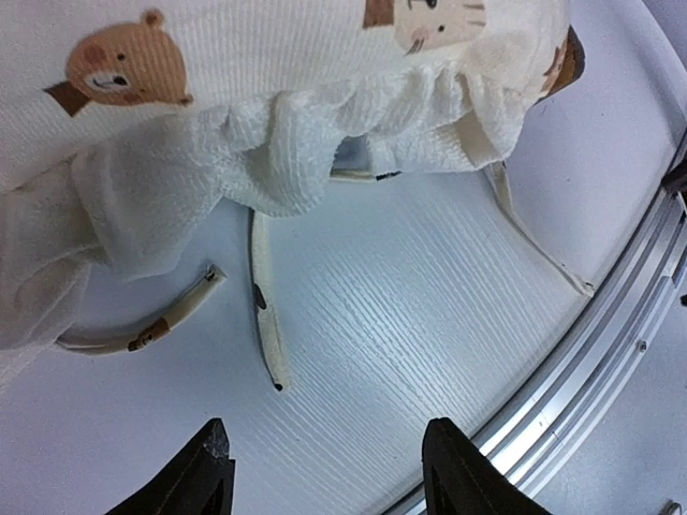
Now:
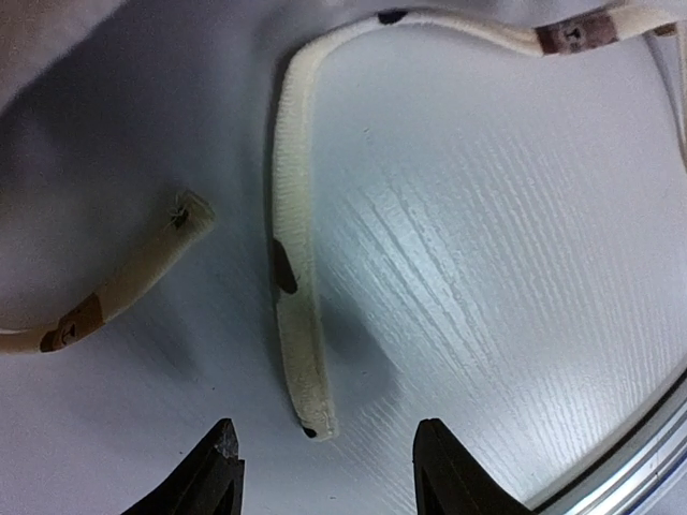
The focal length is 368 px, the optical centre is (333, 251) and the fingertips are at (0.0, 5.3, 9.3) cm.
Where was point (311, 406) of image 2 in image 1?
[278, 369]
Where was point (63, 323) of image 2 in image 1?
[142, 335]
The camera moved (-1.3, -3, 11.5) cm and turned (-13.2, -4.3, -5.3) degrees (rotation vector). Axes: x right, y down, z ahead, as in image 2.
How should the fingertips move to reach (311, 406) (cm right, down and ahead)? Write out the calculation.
Same point in image 1: (278, 369)
Lens distortion: small
With the camera's turn undone = (278, 369) rotated by (13.2, 4.3, 5.3) degrees = (302, 276)
Parallax in y = 276 - 406 = -130 px
Pixels from centre = 276 - 251 = 25 px
Depth = (focal length * move down - pixels from centre * move ahead) / parallax = (368 * (-3) - 25 * 11.5) / (-130) = (-1104 - 287.5) / (-130) = -1391.5 / (-130) = 10.7 cm
Right of the camera ≈ -0.7 cm
Down from the camera ≈ 4.8 cm
From the fingertips = (right, down, depth) - fingertips = (-0.7, 4.8, 10.7) - (0.0, 5.3, 9.3) = (-0.7, -0.5, 1.4) cm
Between the fingers? maybe
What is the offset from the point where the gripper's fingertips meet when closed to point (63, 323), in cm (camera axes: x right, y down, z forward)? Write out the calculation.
Same point in image 1: (142, 335)
Lens distortion: too large to triangulate
Depth by eye ≈ 9.6 cm
Right of the camera ≈ -8.8 cm
Down from the camera ≈ 2.4 cm
From the fingertips = (right, down, depth) - fingertips = (-8.8, 2.4, 9.6) - (0.0, 5.3, 9.3) = (-8.8, -2.9, 0.3) cm
Between the fingers? no
